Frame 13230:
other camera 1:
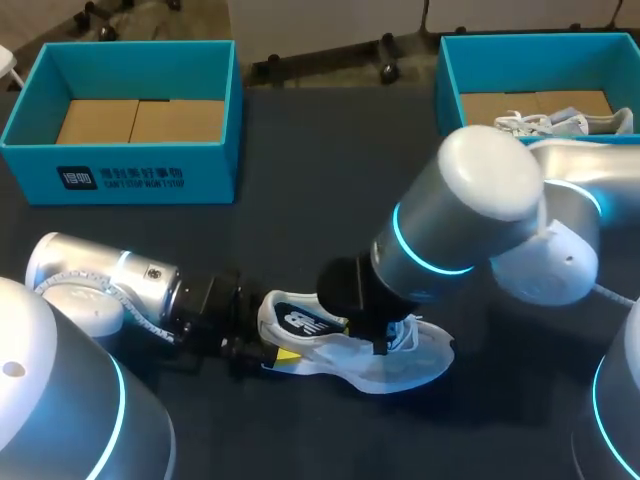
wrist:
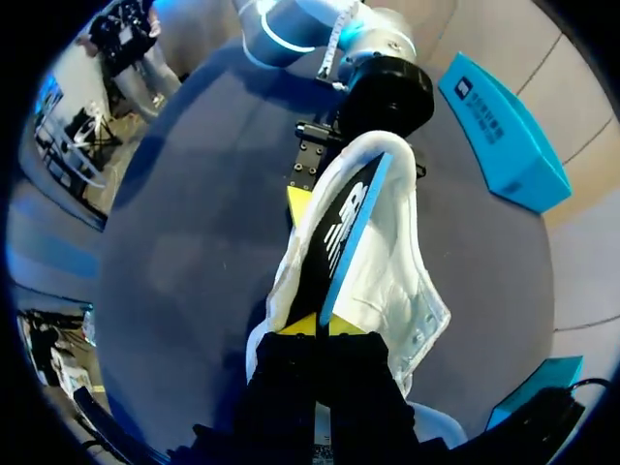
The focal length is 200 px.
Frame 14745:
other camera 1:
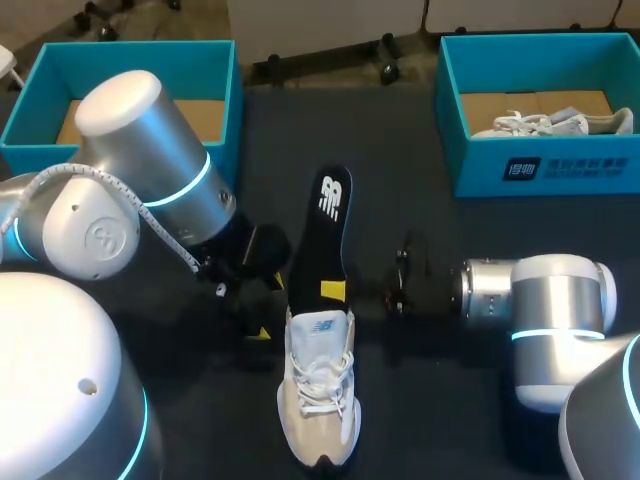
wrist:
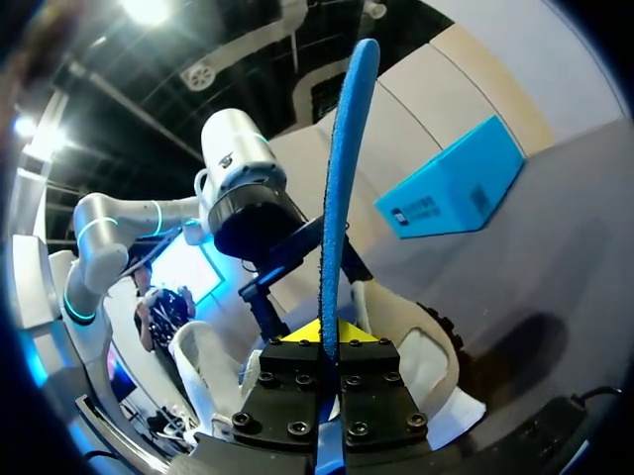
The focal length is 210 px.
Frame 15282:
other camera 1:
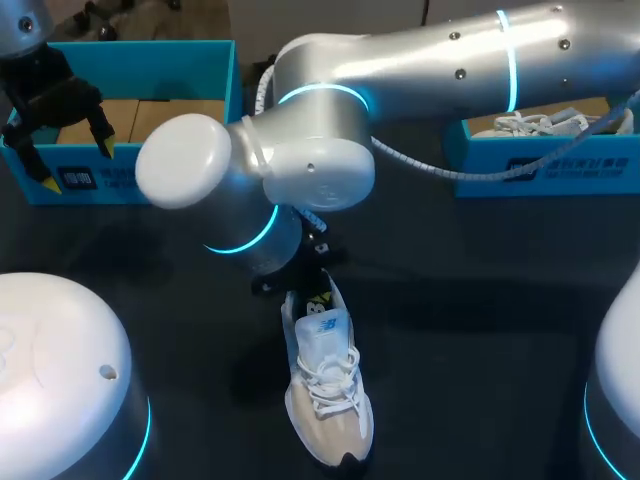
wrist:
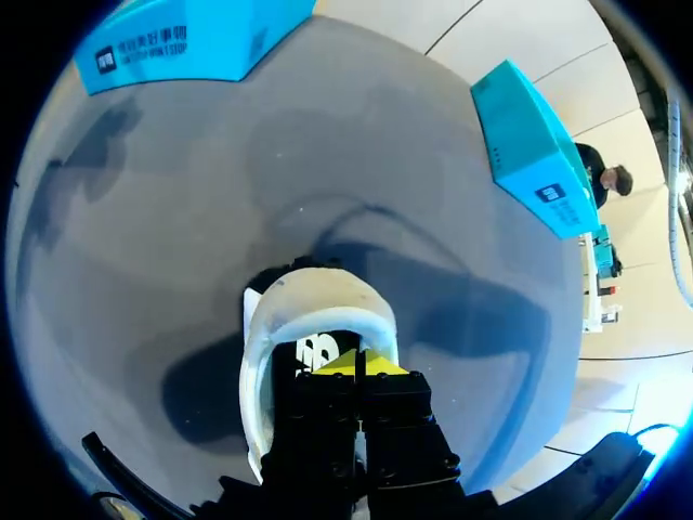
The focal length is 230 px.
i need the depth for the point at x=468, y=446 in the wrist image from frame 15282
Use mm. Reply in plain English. Judging by eye, the point at x=468, y=446 in the wrist image from frame 15282 is 234 millimetres from the camera.
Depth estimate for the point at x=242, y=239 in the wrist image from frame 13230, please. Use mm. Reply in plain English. Relative to the camera, the point at x=242, y=239 in the wrist image from frame 13230 sits at a depth of 199 millimetres.
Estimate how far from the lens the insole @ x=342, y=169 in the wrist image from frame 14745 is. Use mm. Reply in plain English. The depth of the insole @ x=342, y=169 in the wrist image from frame 14745 is 69 millimetres.
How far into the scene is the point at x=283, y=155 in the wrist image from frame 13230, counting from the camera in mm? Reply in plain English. Relative to the camera, the point at x=283, y=155 in the wrist image from frame 13230 sits at a depth of 236 millimetres.
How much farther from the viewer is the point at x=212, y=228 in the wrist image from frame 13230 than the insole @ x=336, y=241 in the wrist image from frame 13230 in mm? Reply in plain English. The difference in camera distance, the point at x=212, y=228 in the wrist image from frame 13230 minus the insole @ x=336, y=241 in the wrist image from frame 13230, is 91 millimetres.
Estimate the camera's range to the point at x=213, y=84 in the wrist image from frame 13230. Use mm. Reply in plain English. The point at x=213, y=84 in the wrist image from frame 13230 sits 273 millimetres from the camera.
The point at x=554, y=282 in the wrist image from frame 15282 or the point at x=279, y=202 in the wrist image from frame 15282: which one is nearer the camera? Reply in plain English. Between the point at x=554, y=282 in the wrist image from frame 15282 and the point at x=279, y=202 in the wrist image from frame 15282, the one closer to the camera is the point at x=279, y=202 in the wrist image from frame 15282.
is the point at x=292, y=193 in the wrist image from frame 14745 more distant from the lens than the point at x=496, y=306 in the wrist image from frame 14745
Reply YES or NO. YES.
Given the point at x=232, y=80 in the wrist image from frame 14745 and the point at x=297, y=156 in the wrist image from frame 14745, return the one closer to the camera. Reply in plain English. Looking at the point at x=232, y=80 in the wrist image from frame 14745 and the point at x=297, y=156 in the wrist image from frame 14745, the camera sits closer to the point at x=297, y=156 in the wrist image from frame 14745.
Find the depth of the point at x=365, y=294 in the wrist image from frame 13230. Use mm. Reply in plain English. Relative to the camera, the point at x=365, y=294 in the wrist image from frame 13230 sits at a depth of 157 millimetres.
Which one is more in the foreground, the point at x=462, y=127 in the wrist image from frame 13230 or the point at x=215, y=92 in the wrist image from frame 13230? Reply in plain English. Looking at the point at x=462, y=127 in the wrist image from frame 13230 and the point at x=215, y=92 in the wrist image from frame 13230, what sits nearer the lens is the point at x=215, y=92 in the wrist image from frame 13230.
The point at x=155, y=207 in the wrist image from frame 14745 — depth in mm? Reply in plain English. The estimated depth of the point at x=155, y=207 in the wrist image from frame 14745 from the camera is 391 millimetres.
